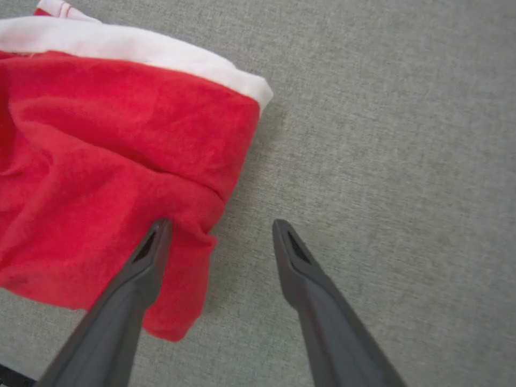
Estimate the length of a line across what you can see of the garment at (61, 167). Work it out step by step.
Physical span ~ 14.7 cm
Edges: (19, 295), (109, 25)
Span in pixels = sqrt((109 - 19)**2 + (295 - 25)**2) = 285 px
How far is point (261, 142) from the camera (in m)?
0.149
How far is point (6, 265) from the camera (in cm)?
13.0
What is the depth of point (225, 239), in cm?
14.7
